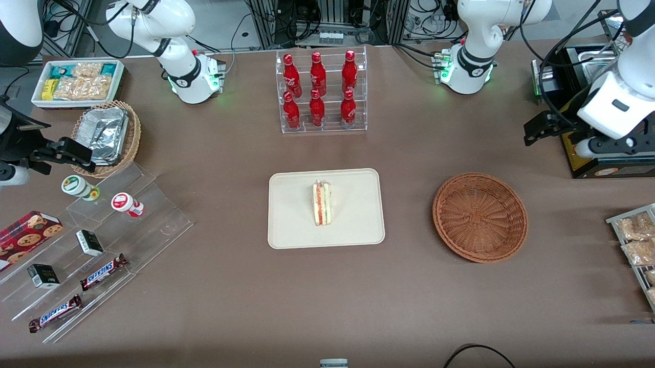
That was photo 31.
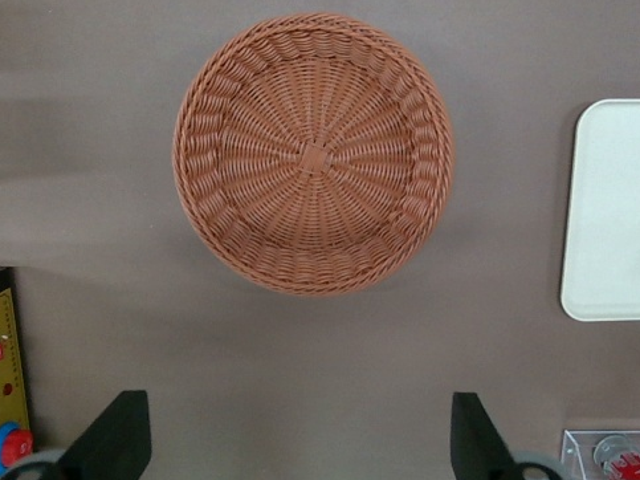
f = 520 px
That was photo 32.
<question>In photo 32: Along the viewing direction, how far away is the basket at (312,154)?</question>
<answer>~22.6 inches</answer>
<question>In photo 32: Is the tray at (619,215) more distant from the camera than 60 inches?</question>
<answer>no</answer>
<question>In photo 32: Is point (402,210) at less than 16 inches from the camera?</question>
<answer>no</answer>
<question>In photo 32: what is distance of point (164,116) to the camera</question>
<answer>~22.9 inches</answer>
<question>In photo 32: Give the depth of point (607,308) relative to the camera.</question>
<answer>~24.4 inches</answer>
